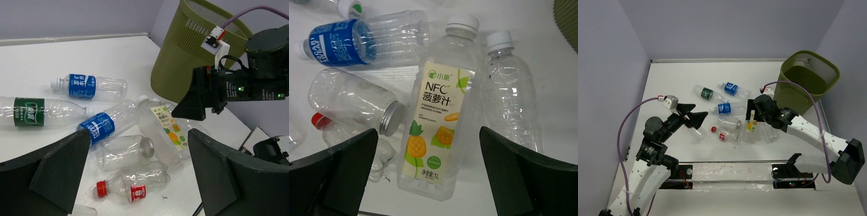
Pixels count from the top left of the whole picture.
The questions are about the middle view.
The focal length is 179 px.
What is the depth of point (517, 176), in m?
0.082
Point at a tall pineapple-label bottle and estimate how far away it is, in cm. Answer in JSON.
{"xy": [442, 112], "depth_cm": 20.1}
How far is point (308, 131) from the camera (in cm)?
33.6
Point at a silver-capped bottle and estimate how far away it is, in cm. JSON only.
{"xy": [356, 103], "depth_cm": 25.4}
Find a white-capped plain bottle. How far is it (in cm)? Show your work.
Pixel: (512, 99)
Edges: (483, 97), (535, 90)
Size in the image = sqrt((535 - 483)^2 + (97 - 90)^2) = 52 px
Real size ≈ 6.5 cm
Depth = focal length * real size / size in the image = 179 * 6.5 / 52 = 22.4 cm
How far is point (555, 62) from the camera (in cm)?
25.0
